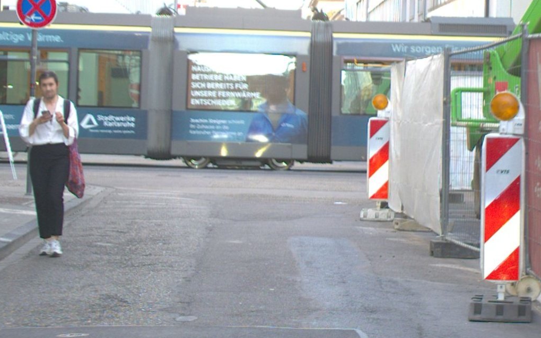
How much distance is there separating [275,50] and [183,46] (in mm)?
1979

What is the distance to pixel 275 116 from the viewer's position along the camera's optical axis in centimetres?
3900

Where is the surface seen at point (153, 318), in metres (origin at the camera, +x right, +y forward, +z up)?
(-0.78, 12.09, -0.98)

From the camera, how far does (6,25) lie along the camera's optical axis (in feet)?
128

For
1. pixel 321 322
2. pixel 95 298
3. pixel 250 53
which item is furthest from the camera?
pixel 250 53

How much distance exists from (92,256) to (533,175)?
5428 millimetres

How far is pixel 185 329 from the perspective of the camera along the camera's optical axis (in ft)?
38.2

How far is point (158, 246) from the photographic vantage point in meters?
18.0

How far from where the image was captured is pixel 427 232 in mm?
20615

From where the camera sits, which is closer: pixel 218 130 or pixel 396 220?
pixel 396 220

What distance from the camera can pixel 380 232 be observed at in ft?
66.2

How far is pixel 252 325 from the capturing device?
469 inches

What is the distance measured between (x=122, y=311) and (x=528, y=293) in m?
3.25

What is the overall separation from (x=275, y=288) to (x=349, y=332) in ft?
8.04

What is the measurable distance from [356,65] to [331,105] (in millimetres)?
999

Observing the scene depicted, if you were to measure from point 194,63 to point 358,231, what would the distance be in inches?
752

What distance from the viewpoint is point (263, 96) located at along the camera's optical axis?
128 feet

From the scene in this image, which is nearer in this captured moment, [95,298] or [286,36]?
[95,298]

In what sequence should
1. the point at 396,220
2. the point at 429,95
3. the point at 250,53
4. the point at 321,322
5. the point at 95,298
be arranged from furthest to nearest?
the point at 250,53 → the point at 396,220 → the point at 429,95 → the point at 95,298 → the point at 321,322

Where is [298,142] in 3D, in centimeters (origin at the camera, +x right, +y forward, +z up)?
(60, 3903, 57)

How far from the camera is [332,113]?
38995mm

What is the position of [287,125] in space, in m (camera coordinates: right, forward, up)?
(0.36, 39.01, 0.93)

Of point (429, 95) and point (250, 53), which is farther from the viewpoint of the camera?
point (250, 53)
